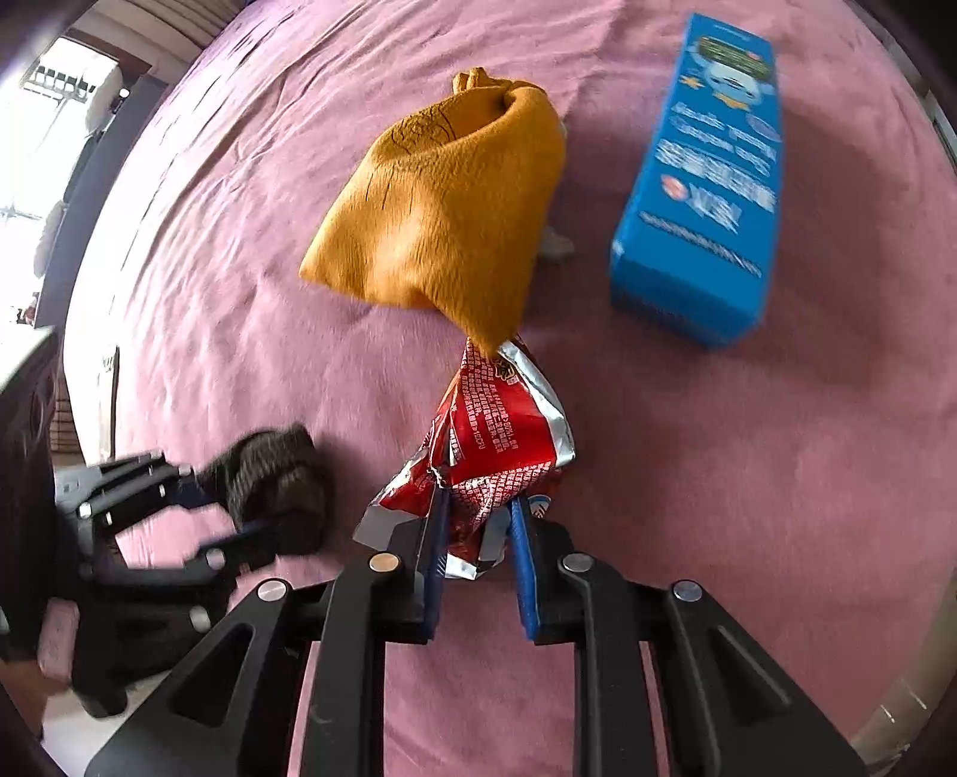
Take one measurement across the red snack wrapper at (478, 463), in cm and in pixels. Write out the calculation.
Actual span: about 4.7 cm
Edge pixels: (428, 433), (548, 505)
Span in pixels = sqrt((548 - 428)^2 + (505 - 433)^2) = 140 px
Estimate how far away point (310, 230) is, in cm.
18.6
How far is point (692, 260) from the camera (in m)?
0.080
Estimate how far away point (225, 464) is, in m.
0.137
